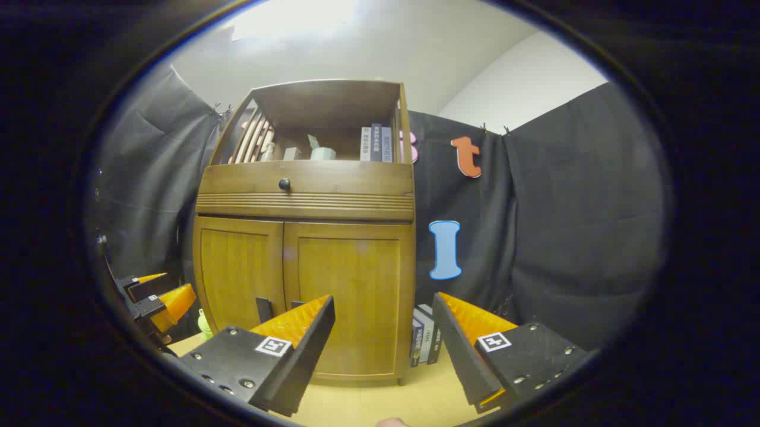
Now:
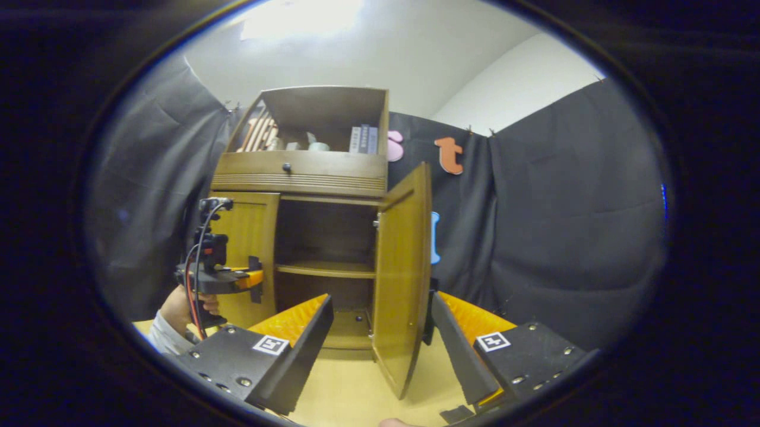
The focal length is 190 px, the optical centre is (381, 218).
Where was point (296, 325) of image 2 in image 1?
on the gripper
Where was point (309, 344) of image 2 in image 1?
on the gripper
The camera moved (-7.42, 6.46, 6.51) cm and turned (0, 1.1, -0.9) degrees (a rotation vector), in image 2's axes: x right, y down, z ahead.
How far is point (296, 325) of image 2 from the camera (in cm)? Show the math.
Match in image 1: it moves with the camera, so can't triangulate
Estimated depth ≈ 9.2 cm
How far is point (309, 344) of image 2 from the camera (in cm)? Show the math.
Match in image 1: it moves with the camera, so can't triangulate
Estimated depth ≈ 8.3 cm
